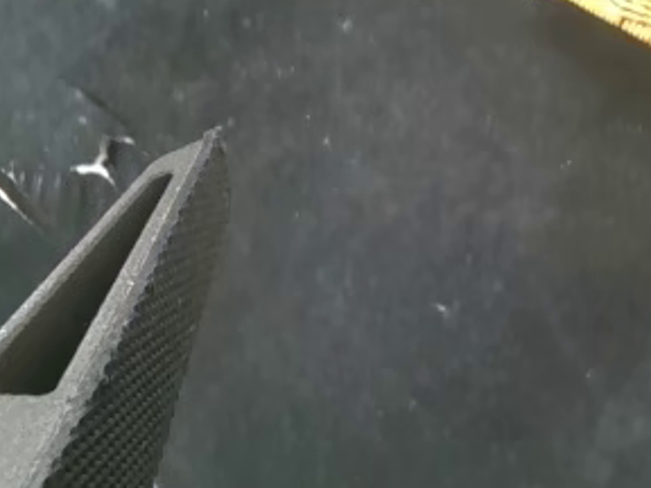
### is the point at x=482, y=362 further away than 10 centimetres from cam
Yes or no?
yes

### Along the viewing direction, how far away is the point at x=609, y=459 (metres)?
The camera is 0.253 metres from the point at x=609, y=459.

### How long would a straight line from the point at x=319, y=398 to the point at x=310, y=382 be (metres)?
0.007 metres

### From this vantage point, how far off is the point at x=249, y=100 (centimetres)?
Depth: 34.4 centimetres.

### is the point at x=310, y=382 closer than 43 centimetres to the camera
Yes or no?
yes

